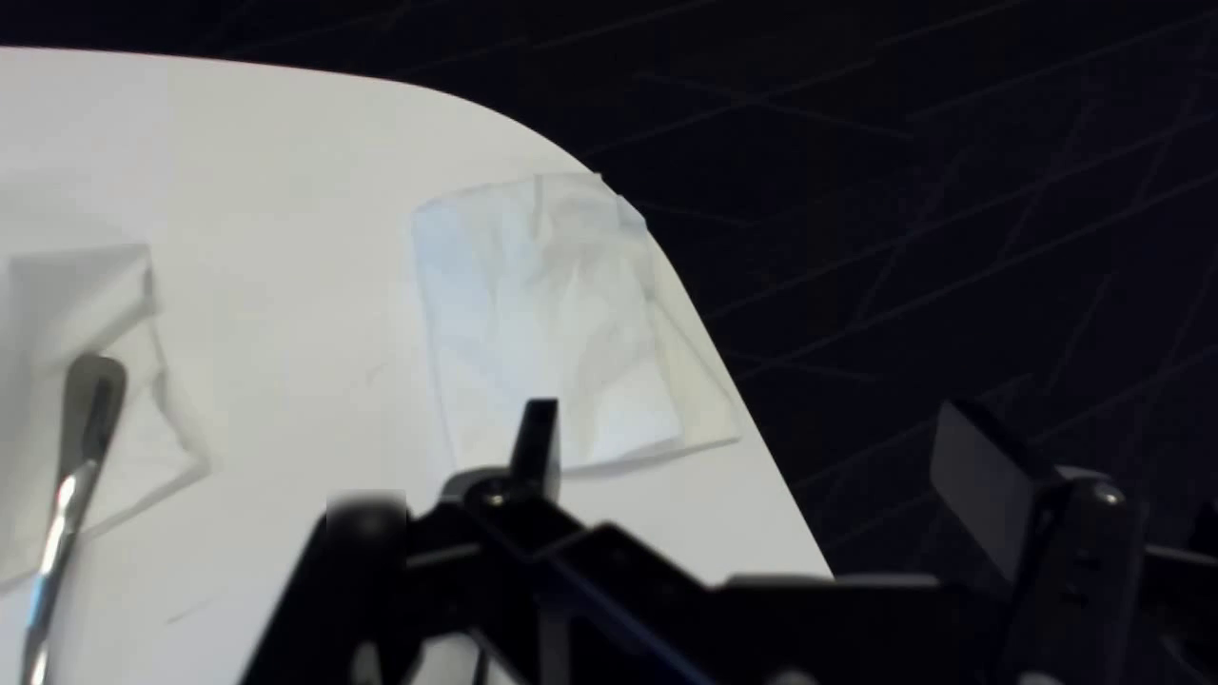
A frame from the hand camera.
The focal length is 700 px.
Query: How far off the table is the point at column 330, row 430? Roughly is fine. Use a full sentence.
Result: Relative to the table, the height of the point at column 330, row 430 is 0mm.
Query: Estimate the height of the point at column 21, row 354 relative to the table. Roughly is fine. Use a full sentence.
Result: The point at column 21, row 354 is 19mm above the table.
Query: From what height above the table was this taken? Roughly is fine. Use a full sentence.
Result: The camera is 280mm above the table.
